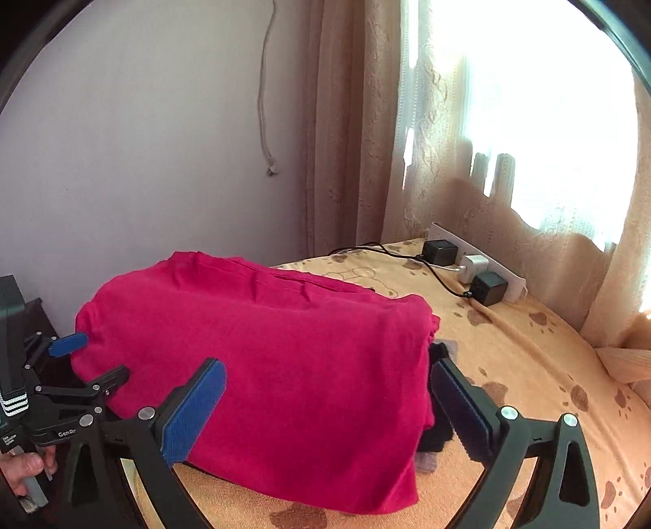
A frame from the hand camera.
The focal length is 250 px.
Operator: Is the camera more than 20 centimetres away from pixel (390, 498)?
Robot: nope
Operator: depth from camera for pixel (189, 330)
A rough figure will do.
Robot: 21 centimetres
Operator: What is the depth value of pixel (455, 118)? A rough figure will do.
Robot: 41 centimetres
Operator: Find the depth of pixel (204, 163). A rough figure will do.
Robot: 77 centimetres
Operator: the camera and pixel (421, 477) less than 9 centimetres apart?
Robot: nope
